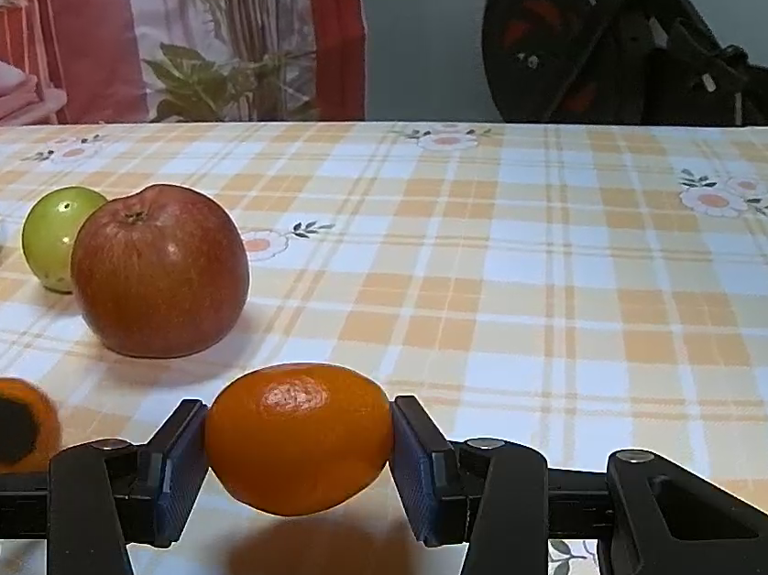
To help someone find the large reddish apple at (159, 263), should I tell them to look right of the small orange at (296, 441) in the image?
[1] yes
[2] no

2

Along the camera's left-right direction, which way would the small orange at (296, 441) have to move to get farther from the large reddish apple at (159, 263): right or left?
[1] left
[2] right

2

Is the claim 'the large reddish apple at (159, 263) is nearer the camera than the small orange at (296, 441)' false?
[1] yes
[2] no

1

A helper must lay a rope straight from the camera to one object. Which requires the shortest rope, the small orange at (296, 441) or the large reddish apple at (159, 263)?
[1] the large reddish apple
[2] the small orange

2

